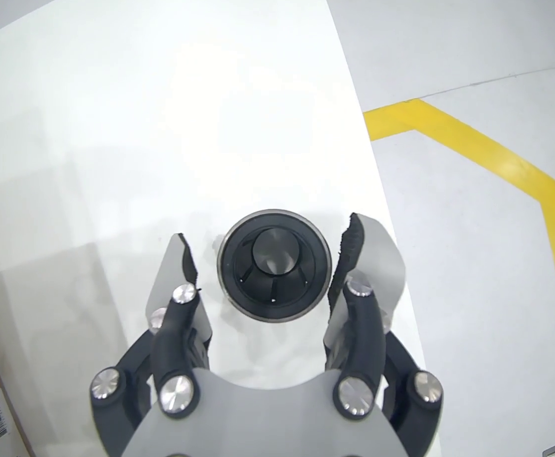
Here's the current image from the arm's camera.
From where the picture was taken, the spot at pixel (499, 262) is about 29in away.
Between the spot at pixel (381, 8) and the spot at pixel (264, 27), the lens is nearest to the spot at pixel (264, 27).
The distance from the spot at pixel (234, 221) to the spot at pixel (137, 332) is 5in.
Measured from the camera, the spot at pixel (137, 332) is 7in away.
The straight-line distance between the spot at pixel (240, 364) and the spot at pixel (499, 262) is 37in.
